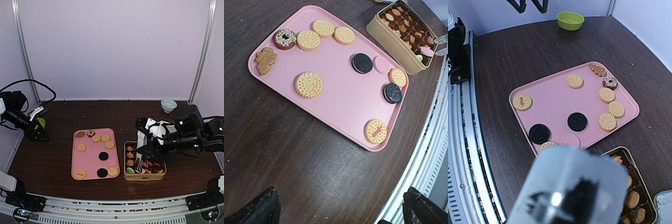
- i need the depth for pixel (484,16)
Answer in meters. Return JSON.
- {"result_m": 0.535}
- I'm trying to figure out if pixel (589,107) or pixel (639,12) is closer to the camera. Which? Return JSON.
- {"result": "pixel (589,107)"}
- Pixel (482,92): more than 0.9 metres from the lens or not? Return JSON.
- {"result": false}
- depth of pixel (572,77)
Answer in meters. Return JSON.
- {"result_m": 0.439}
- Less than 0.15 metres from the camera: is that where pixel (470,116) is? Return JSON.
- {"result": false}
